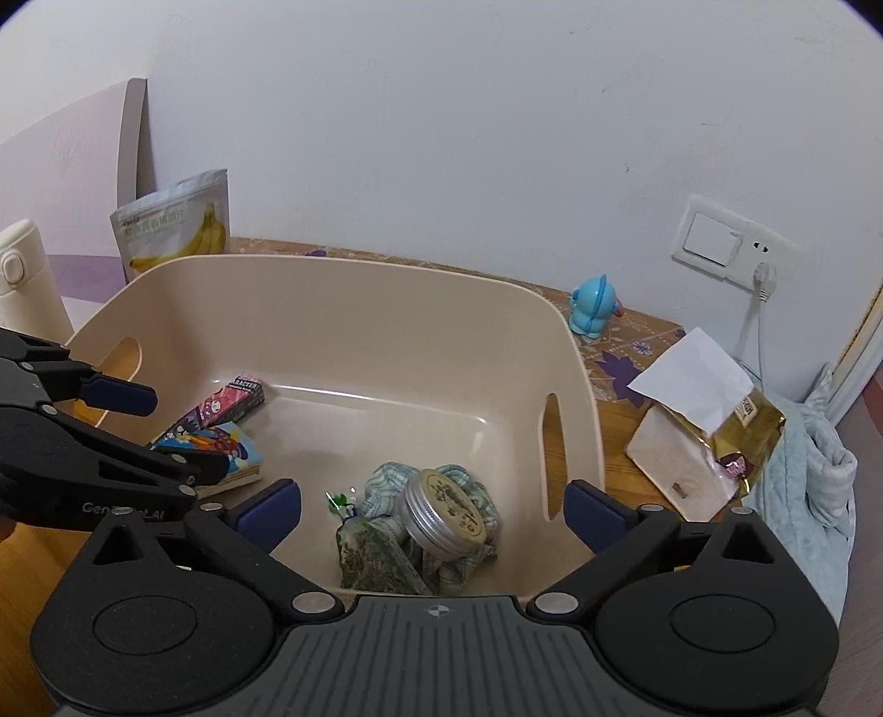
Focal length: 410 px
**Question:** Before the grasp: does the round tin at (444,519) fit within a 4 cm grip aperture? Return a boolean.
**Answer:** false

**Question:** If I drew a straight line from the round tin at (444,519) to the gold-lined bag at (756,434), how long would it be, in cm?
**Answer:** roughly 26.0 cm

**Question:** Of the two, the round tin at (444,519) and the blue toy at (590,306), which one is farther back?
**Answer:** the blue toy

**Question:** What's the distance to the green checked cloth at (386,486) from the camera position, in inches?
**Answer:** roughly 9.7 in

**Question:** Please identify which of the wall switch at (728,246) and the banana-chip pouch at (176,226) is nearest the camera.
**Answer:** the banana-chip pouch

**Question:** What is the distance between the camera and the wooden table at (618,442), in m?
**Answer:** roughly 0.329 m

